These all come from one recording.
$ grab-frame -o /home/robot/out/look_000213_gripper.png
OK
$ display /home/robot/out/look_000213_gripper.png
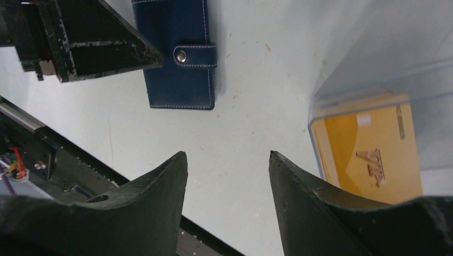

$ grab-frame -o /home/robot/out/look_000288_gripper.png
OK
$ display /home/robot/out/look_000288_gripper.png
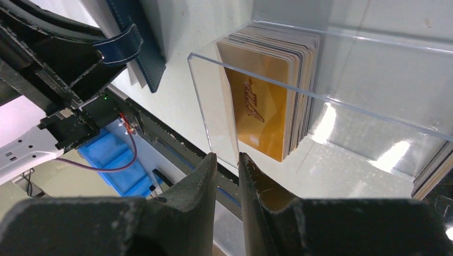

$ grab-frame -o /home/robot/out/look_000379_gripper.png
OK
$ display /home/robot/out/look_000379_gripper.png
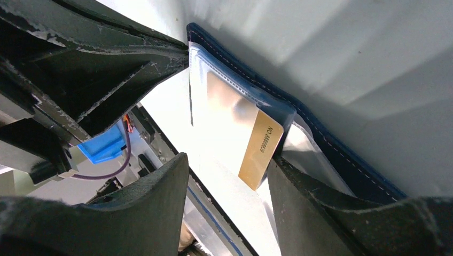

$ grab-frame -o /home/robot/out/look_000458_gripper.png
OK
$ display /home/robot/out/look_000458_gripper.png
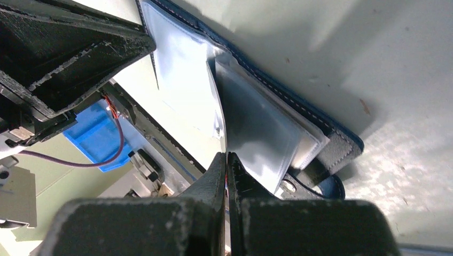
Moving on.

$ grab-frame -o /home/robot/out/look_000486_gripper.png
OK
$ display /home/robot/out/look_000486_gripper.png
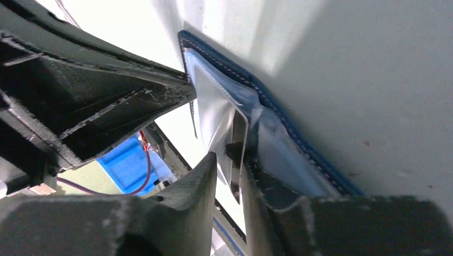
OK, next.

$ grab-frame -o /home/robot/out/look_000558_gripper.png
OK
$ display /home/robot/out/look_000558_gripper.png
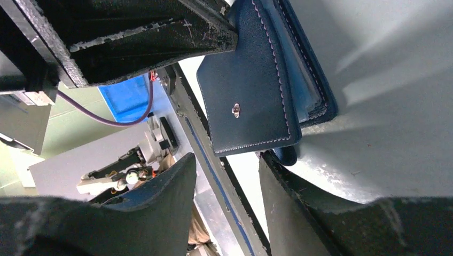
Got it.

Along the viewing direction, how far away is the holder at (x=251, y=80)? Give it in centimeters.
11.5
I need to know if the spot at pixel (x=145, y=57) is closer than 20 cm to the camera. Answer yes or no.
Yes.
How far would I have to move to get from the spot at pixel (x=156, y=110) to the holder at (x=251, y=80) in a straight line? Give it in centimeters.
56.6
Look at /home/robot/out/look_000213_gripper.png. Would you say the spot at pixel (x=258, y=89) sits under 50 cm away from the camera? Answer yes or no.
Yes.
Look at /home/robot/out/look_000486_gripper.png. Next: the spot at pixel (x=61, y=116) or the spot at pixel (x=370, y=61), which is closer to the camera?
spot at pixel (x=370, y=61)
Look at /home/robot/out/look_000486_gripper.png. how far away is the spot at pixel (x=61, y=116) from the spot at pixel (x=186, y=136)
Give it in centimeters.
13.4
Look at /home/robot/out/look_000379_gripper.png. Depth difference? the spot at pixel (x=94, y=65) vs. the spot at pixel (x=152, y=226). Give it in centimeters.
3.0
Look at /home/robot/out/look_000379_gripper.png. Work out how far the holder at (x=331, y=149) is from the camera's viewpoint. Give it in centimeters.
10.5
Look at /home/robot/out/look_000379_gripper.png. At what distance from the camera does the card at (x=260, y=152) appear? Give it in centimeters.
13.6
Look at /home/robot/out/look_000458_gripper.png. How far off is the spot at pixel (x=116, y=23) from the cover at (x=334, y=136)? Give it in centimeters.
15.1
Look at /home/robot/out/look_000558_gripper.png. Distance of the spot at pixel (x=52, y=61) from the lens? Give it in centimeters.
9.0
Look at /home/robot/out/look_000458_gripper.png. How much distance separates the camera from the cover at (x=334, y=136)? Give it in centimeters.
10.3
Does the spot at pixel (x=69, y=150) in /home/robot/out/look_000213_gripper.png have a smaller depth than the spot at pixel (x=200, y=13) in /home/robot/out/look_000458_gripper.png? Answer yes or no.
No.
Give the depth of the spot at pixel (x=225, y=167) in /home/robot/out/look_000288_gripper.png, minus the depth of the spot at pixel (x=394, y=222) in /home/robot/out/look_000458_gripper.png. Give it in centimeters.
23.9
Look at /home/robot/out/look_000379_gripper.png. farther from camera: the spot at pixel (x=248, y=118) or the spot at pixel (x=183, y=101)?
spot at pixel (x=183, y=101)
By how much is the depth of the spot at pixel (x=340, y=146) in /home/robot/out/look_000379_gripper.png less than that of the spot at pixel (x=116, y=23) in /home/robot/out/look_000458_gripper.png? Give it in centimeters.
4.9
